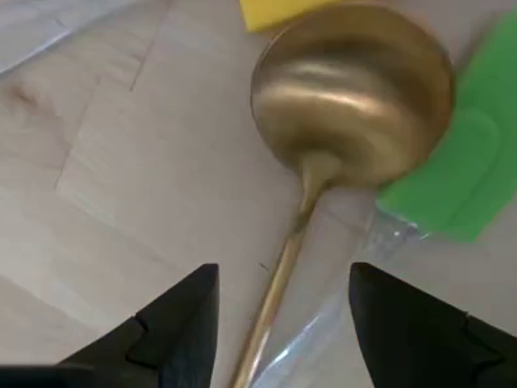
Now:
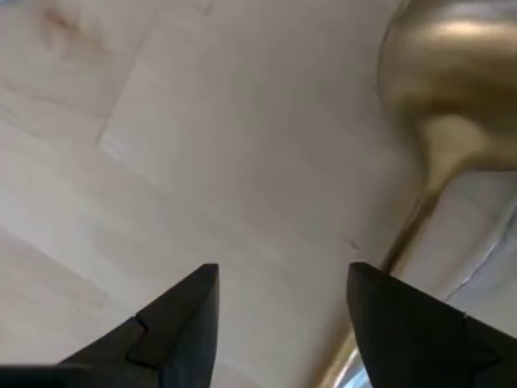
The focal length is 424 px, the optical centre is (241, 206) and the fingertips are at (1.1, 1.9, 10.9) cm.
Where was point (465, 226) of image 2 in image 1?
[336, 242]
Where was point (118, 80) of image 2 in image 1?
[68, 140]
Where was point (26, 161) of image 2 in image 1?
out of view
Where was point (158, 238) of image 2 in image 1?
[105, 265]
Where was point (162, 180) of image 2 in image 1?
[106, 216]
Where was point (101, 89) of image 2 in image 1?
[55, 147]
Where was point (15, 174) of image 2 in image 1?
out of view
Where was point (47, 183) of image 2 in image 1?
[14, 223]
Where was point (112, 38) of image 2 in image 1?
[61, 108]
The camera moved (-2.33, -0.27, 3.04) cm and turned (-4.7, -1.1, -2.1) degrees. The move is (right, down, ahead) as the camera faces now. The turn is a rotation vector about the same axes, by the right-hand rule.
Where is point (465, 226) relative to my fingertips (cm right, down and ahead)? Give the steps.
Same point in image 1: (336, 242)
Lens distortion: small
With the camera's turn undone = (336, 242) rotated by (4.7, 1.1, 2.1) degrees = (343, 211)
Disparity in x = 343 - 465 = -122 px
Pixels from centre = 343 - 241 = 102 px
Depth = (focal length * move right - pixels from centre * move ahead) / disparity = (424 * (-2.33) - 102 * 3.04) / (-122) = (-987.92 - 310.08) / (-122) = -1298 / (-122) = 10.6 cm
Right of the camera = (x - centre x) * depth / focal length = (465 - 241) * 10.6 / 424 = 5.6 cm
Down from the camera = (y - centre y) * depth / focal length = (226 - 206) * 10.6 / 424 = 0.5 cm
From the fingertips = (right, down, depth) - fingertips = (5.6, 0.5, 10.6) - (1.1, 1.9, 10.9) = (4.5, -1.4, -0.3) cm
Would the fingertips close on that exact spot? maybe
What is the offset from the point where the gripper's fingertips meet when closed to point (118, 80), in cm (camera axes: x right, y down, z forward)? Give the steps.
Same point in image 1: (68, 140)
Lens distortion: small
With the camera's turn undone = (68, 140) rotated by (4.7, 1.1, 2.1) degrees = (78, 98)
Disparity in x = 78 - 118 = -40 px
Pixels from centre = 78 - 241 = -163 px
Depth = (focal length * move right - pixels from centre * move ahead) / disparity = (424 * (-2.33) - (-163) * 3.04) / (-40) = (-987.92 - (-495.52)) / (-40) = -492.4 / (-40) = 12.3 cm
Right of the camera = (x - centre x) * depth / focal length = (118 - 241) * 12.3 / 424 = -3.6 cm
Down from the camera = (y - centre y) * depth / focal length = (80 - 206) * 12.3 / 424 = -3.7 cm
From the fingertips = (right, down, depth) - fingertips = (-3.6, -3.7, 12.3) - (1.1, 1.9, 10.9) = (-4.7, -5.6, 1.4) cm
Would the fingertips close on that exact spot? no
